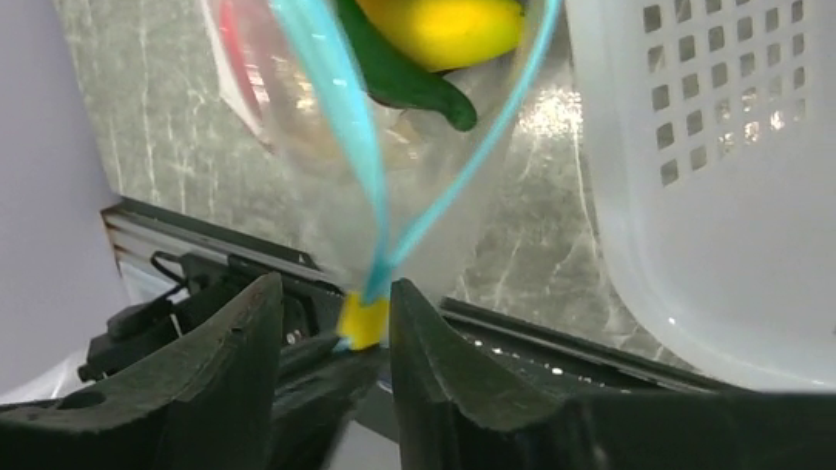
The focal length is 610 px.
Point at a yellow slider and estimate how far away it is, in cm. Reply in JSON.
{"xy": [361, 327], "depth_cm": 16.2}
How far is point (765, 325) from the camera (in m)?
0.15
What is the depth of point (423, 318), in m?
0.11
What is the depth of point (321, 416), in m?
0.17
